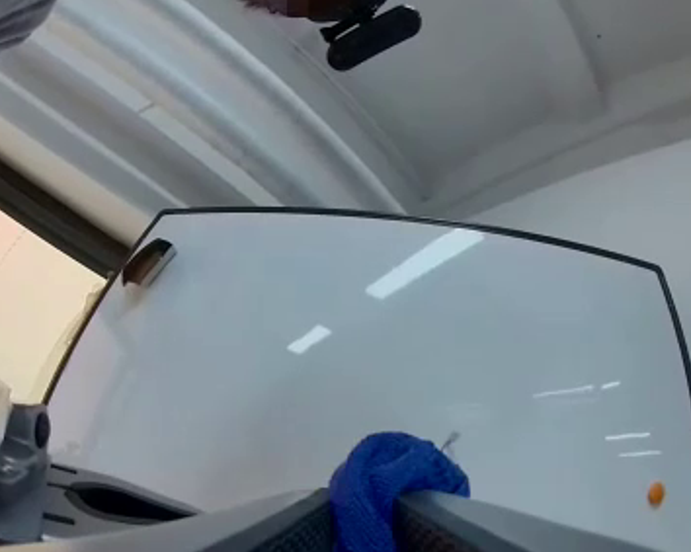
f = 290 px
Input: Compare the depth of the surface at 360,371 and the surface at 237,270; which is closer to the camera? Use a full sentence.
Output: Of the surface at 360,371 and the surface at 237,270, nearest the camera position is the surface at 360,371.
Input: Tell me the distance between the surface at 360,371 and the surface at 237,272. Use a full sentence.
Output: The surface at 360,371 and the surface at 237,272 sit about 31.9 cm from each other.
Input: Checking: how far is the surface at 565,467 from the surface at 237,270? Use a full sentence.
Output: The surface at 565,467 and the surface at 237,270 are 63.5 cm apart.
Input: Find the distance between the surface at 176,373 and the camera. Use a full sentence.
Output: The distance between the lens and the surface at 176,373 is 43.7 cm.
